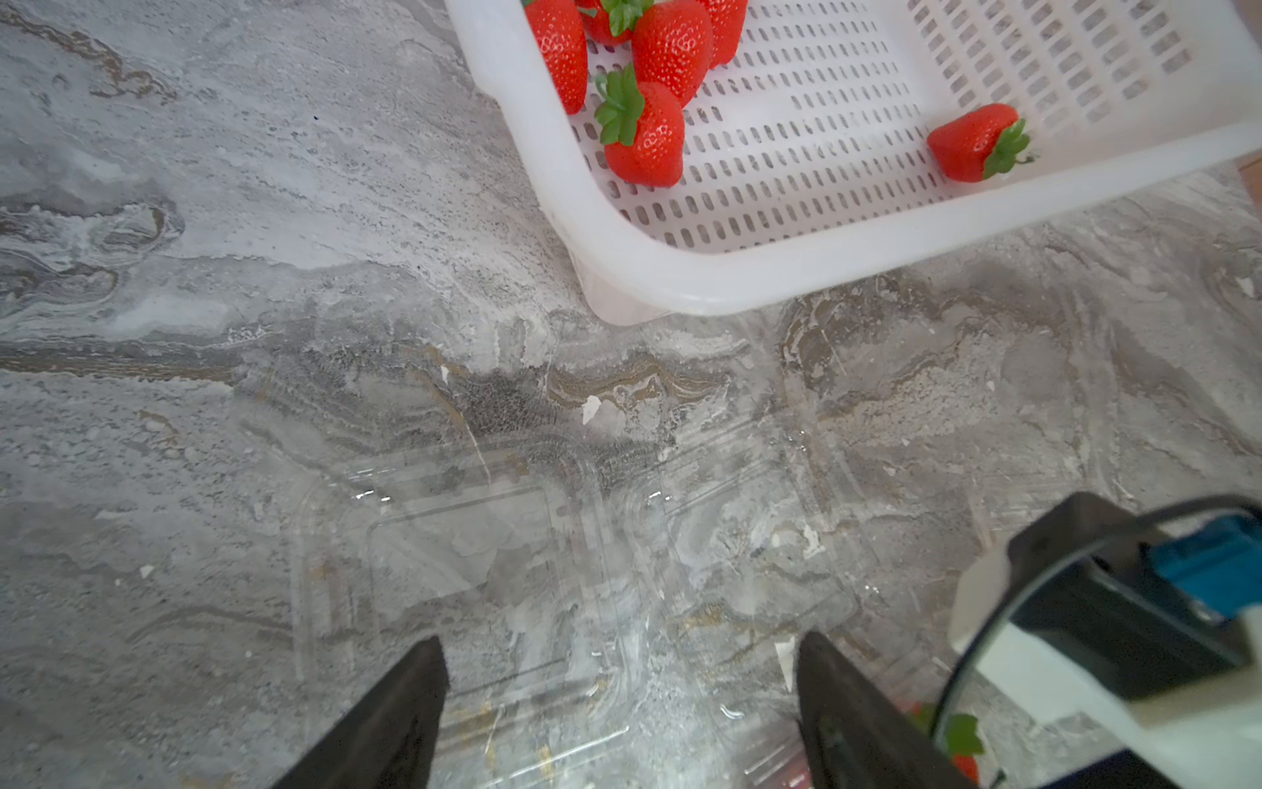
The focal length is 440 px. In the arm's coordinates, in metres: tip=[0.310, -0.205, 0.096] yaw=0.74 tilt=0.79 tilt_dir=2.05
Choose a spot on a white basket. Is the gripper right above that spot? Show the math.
White basket: at (812, 198)
Spot straight below the gripper: (566, 605)
Error right in the picture ≈ 0.127 m
Error up in the picture ≈ 0.190 m
Picture right, in the arm's axes = (cos(yaw), sin(yaw)) = (cos(0.74), sin(0.74)) = (0.738, 0.674)
Picture up, in the arm's axes = (-sin(yaw), cos(yaw)) = (-0.674, 0.738)
Move = error right · picture right + error up · picture up = 0.127 · (0.738, 0.674) + 0.190 · (-0.674, 0.738) = (-0.034, 0.226) m
Target = tip + move = (0.310, -0.205) + (-0.034, 0.226) = (0.276, 0.021) m
Length of the move = √((-0.034)² + 0.226²) = 0.229 m
Lined up (within 0.02 m)? 0.229 ≥ 0.02, so no
